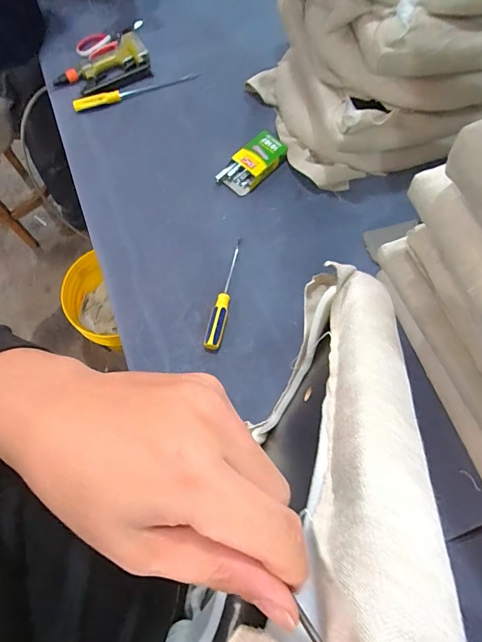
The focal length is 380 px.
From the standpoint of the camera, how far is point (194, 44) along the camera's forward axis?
36.17 inches

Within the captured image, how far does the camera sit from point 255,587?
0.149 m

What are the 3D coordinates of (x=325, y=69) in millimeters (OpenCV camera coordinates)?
(168, -502, 762)

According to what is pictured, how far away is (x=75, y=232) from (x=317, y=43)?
4.172 ft

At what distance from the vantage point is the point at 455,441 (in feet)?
2.277

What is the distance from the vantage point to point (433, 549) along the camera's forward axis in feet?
0.636

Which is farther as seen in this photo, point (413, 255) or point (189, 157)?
point (189, 157)

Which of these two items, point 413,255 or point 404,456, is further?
point 413,255

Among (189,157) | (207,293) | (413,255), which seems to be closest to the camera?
(413,255)

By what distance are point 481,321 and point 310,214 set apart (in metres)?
0.421

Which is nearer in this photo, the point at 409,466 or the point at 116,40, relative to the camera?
the point at 409,466

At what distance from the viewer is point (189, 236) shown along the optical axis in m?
0.807

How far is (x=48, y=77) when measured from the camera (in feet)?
3.085

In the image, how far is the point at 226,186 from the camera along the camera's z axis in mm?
843

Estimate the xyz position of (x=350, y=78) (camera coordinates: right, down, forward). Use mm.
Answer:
(209, -467, 737)

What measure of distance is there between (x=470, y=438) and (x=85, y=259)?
114.6 centimetres

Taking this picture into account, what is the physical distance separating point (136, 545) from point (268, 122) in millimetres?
907

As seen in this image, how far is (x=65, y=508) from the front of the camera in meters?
0.160

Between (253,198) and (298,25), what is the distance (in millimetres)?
409

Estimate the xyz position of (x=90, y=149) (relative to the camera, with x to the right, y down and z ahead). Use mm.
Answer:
(-362, -413, 891)

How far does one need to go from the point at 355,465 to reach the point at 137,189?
77.7cm

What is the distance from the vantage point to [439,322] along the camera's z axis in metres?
0.612

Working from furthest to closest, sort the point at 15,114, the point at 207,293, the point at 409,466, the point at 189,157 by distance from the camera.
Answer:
the point at 15,114, the point at 189,157, the point at 207,293, the point at 409,466
